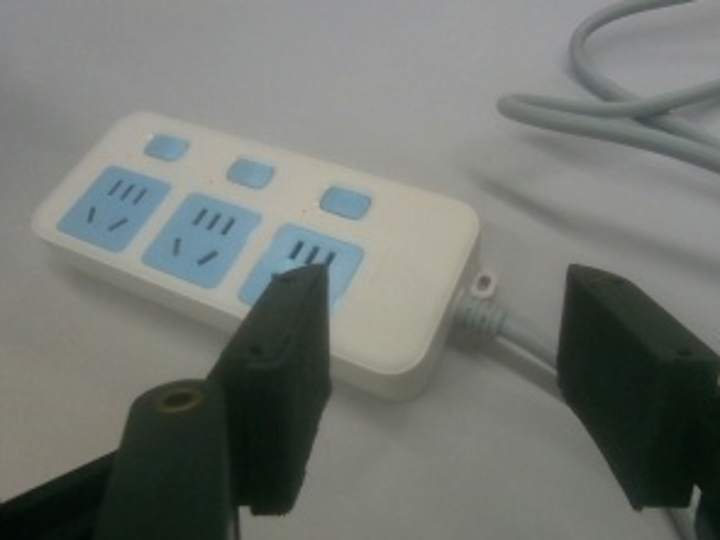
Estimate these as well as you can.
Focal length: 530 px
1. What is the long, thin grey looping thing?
A power cable.
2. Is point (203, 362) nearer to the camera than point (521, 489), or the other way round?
point (521, 489)
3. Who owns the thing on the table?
I can't tell who owns it from the photo.
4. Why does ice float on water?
Ice floats because it is less dense than liquid water.
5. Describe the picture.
A white power strip with blue sockets and switches lies on a pale surface with its grey cable trailing away, seen between two dark gripper fingers.
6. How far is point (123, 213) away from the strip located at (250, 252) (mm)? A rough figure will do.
57
